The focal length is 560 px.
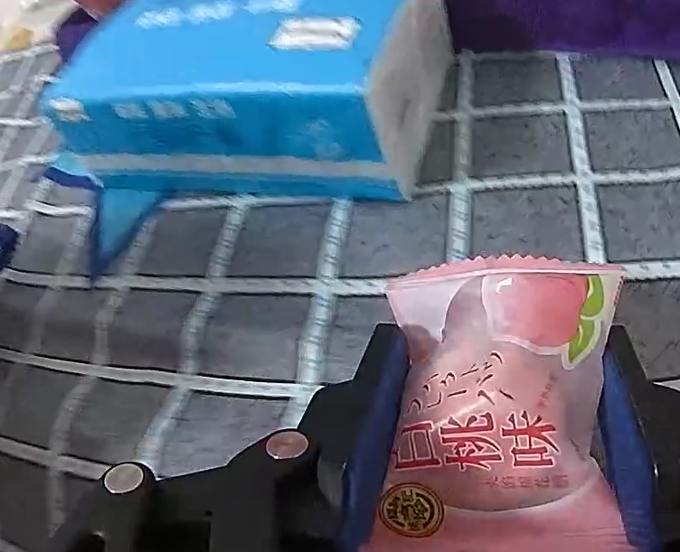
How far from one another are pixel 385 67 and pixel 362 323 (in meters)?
0.077

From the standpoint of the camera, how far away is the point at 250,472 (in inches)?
3.17

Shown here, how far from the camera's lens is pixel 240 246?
20.2 centimetres

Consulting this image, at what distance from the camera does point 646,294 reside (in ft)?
0.470

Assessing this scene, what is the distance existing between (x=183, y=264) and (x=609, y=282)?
0.153 m

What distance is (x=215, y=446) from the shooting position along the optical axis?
153mm

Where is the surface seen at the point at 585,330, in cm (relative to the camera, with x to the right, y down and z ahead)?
(4.6, 1.1, 9.9)

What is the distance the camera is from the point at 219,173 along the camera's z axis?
20.8cm

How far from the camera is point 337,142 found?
17.1cm

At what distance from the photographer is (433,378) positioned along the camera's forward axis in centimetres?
10.5

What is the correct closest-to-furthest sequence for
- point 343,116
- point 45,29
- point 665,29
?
point 343,116, point 665,29, point 45,29

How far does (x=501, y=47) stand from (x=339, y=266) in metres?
0.124

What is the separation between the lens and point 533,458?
0.087 m

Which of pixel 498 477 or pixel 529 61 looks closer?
pixel 498 477

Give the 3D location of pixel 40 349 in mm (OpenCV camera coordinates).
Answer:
(-124, 33, 203)

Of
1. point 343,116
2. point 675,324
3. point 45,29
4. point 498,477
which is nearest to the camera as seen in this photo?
point 498,477

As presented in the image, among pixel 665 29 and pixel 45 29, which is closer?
pixel 665 29

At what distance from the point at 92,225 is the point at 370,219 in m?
0.133

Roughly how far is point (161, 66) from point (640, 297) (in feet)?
0.581

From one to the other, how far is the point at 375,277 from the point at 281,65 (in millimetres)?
72

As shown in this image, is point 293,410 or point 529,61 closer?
point 293,410

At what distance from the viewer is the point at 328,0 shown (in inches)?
6.80

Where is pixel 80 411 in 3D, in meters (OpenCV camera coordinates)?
(-0.092, 0.048, 0.176)
